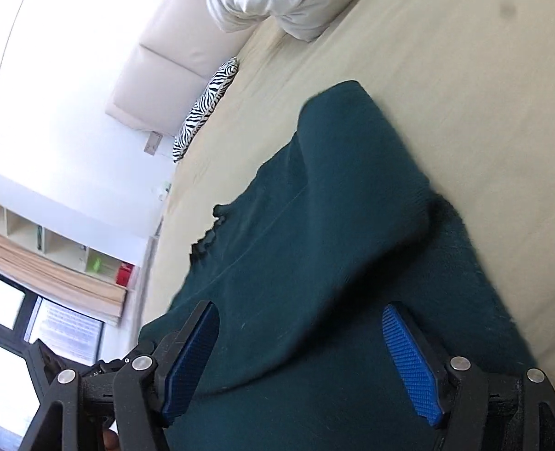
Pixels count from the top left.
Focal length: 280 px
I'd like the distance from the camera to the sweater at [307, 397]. 15.1 centimetres.
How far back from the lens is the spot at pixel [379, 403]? 11.6 centimetres.
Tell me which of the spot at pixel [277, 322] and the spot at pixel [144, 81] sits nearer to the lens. The spot at pixel [277, 322].
